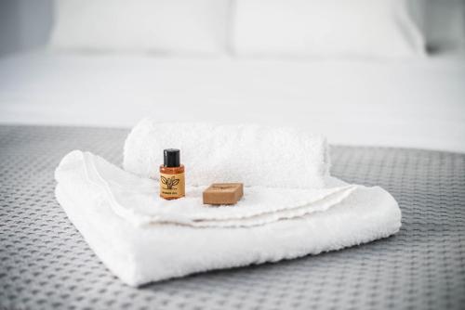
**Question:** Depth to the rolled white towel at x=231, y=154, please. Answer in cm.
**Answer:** 123

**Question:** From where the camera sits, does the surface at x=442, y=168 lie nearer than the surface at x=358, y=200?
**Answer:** No.

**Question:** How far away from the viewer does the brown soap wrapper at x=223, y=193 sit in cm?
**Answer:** 113

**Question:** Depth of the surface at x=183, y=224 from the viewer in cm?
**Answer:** 107

